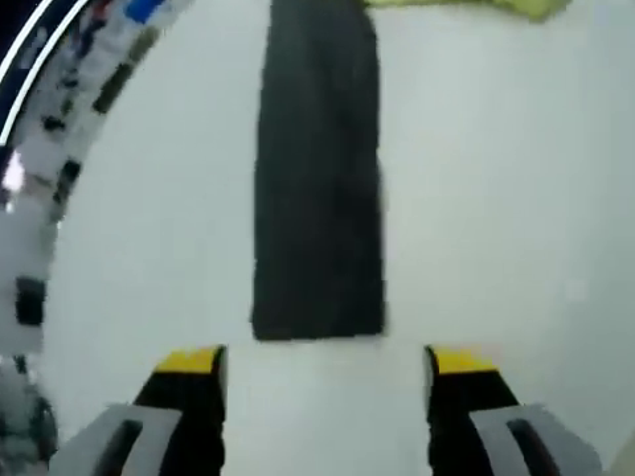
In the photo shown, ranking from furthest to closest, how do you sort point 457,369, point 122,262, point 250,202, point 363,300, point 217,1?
point 217,1 > point 122,262 > point 250,202 > point 363,300 > point 457,369

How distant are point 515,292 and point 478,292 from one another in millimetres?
21

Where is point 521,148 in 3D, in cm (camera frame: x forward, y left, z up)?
(12.6, -11.9, 5.1)

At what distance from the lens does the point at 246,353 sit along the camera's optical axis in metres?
0.180

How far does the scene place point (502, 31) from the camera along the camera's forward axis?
0.141 metres

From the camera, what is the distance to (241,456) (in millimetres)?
160

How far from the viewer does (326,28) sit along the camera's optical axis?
0.223 meters

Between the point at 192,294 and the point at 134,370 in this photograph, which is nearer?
the point at 192,294

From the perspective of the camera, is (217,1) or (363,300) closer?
(363,300)

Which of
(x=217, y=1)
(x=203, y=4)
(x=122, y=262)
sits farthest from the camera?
(x=203, y=4)

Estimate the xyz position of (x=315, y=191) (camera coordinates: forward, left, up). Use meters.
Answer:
(0.183, 0.001, 0.031)

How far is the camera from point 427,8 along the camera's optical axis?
18.0 centimetres

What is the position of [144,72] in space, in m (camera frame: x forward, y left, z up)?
(0.557, 0.471, 0.443)

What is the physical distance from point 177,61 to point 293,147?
1.449 ft

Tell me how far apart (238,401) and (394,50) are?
0.295m

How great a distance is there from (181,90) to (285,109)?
0.843 ft

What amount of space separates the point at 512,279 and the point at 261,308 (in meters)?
0.152

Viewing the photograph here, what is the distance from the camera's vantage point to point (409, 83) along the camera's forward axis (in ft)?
0.564

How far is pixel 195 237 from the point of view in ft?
0.778

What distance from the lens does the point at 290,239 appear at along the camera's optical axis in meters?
0.183

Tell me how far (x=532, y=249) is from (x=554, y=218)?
0.023 metres

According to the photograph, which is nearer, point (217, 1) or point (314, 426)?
point (314, 426)

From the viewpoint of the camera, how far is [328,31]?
0.220 metres
